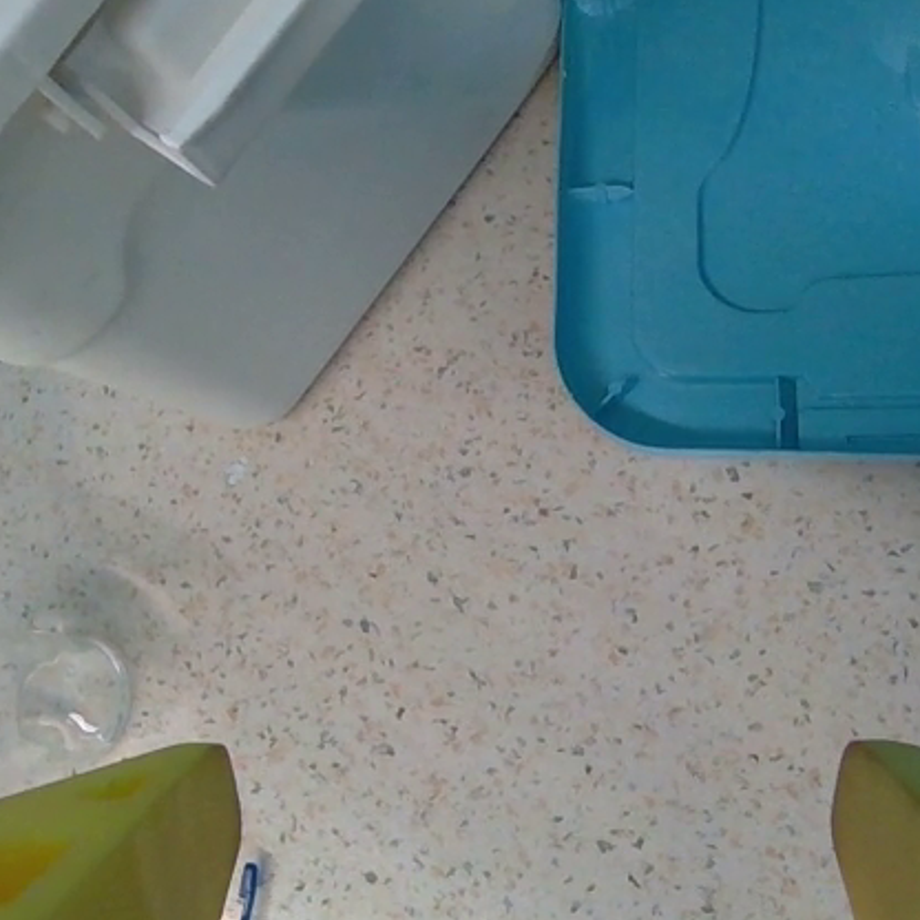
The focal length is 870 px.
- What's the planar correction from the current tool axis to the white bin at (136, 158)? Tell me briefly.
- Needs 7.8 centimeters left and 5.1 centimeters up to point at the white bin at (136, 158).
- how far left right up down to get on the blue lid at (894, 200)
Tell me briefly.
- 11.2 centimeters right and 2.8 centimeters up to line up with the blue lid at (894, 200).
